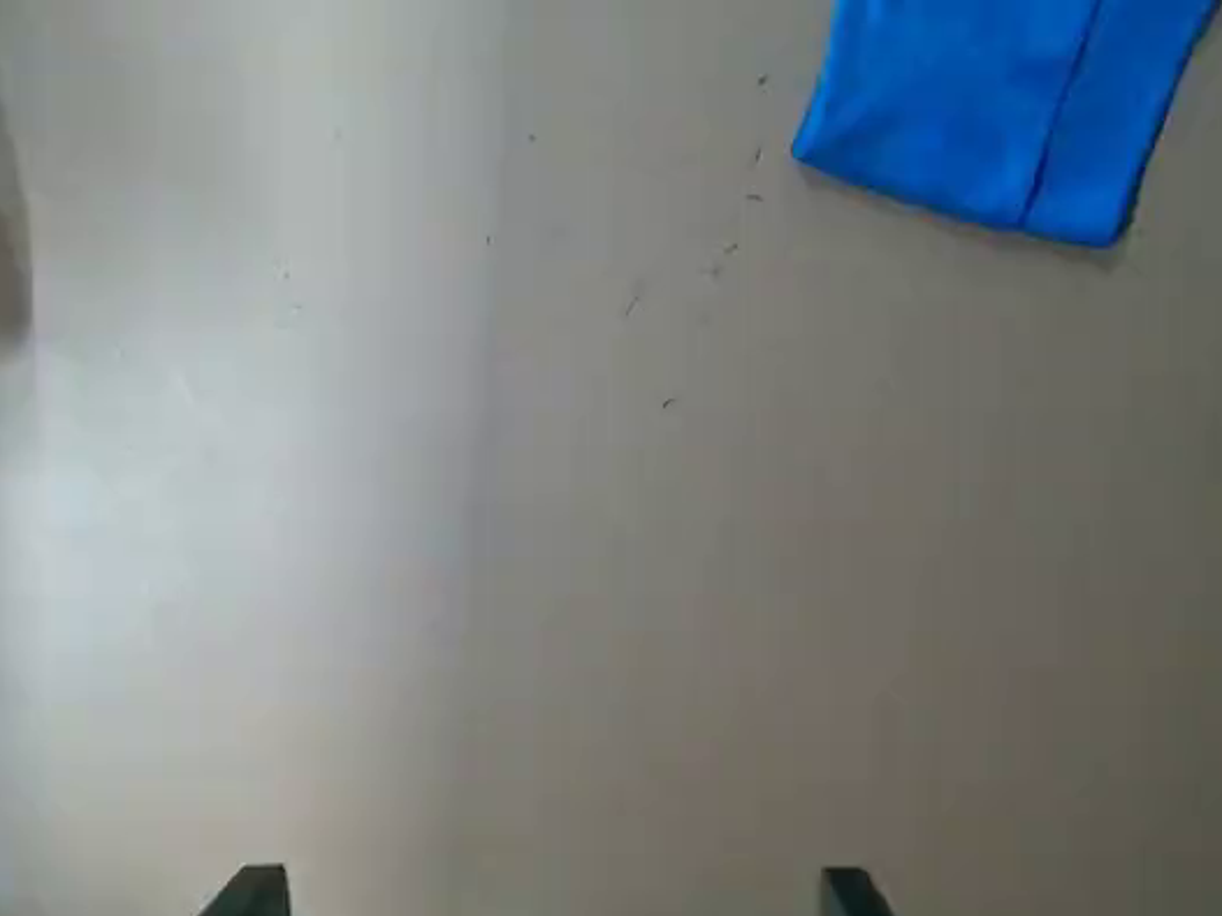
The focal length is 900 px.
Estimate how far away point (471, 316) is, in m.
0.496
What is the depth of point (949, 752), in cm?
56.3
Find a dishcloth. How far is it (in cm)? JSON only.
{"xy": [1007, 105], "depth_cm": 44.0}
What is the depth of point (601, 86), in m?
0.456
